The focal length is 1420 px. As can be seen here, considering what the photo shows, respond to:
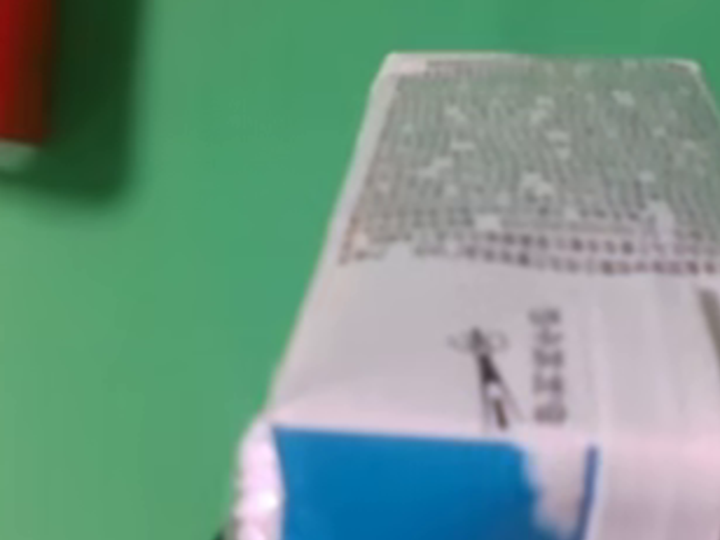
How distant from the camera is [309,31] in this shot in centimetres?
41.0

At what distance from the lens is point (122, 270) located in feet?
1.39

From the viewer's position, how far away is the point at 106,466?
426 millimetres

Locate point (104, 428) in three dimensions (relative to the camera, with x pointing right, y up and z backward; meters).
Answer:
(-0.074, -0.046, -0.426)

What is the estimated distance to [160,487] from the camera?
1.388 feet

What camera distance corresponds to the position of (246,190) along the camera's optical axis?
41.6 cm

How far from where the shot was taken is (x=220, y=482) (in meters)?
0.42

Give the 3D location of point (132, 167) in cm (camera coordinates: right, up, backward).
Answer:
(-6.6, 3.0, -42.1)

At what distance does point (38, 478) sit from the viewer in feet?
1.41

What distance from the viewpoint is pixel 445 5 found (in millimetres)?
402

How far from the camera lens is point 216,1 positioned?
41.5 cm

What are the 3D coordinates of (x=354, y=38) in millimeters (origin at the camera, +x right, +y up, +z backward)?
(-2, 67, -407)
